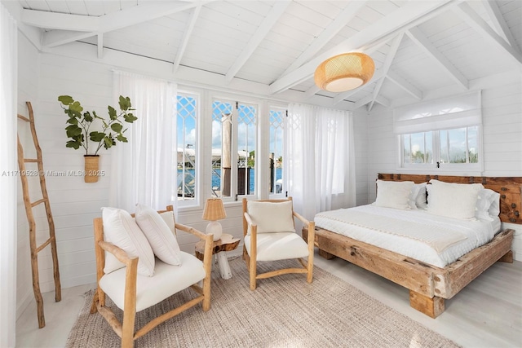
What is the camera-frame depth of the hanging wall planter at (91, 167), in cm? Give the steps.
Opposite edges: (91, 154), (91, 183)
Actual size parallel to the image plane ≈ 28.9 cm
Size in pixels = 183 − 154 = 29 px
Focal length ≈ 230 px
Depth = focal length × actual size / size in pixels = 230 × 28.9 / 29 = 229.2 cm
